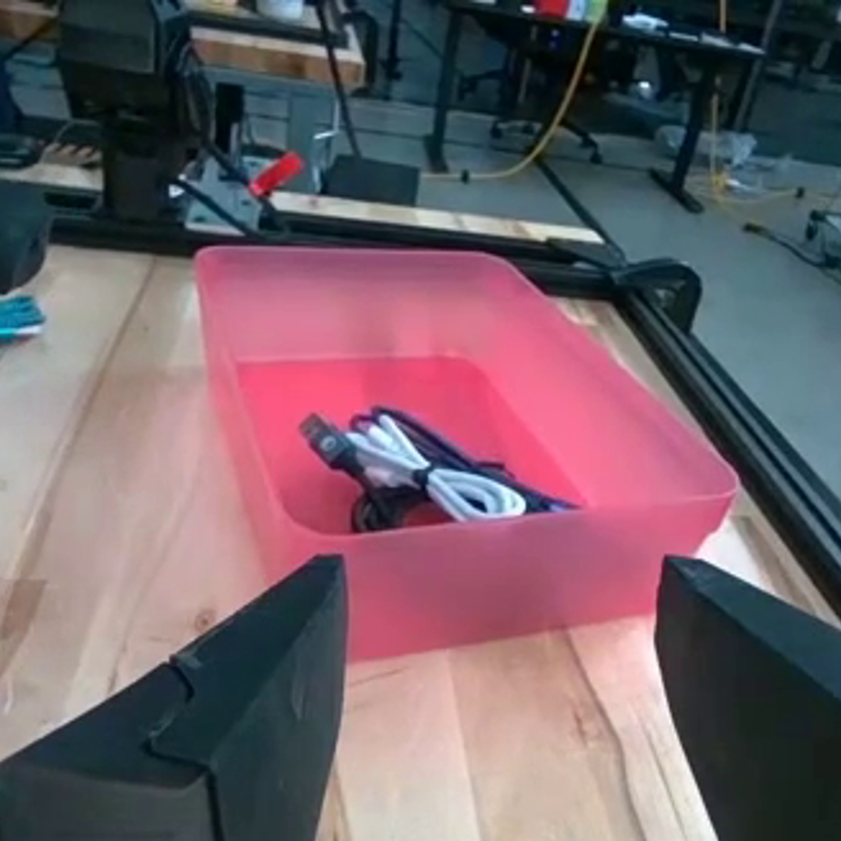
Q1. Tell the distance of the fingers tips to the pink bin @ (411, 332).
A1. 42.9 centimeters

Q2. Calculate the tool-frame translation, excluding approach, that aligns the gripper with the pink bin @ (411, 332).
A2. left 3.0 centimeters, down 5.2 centimeters

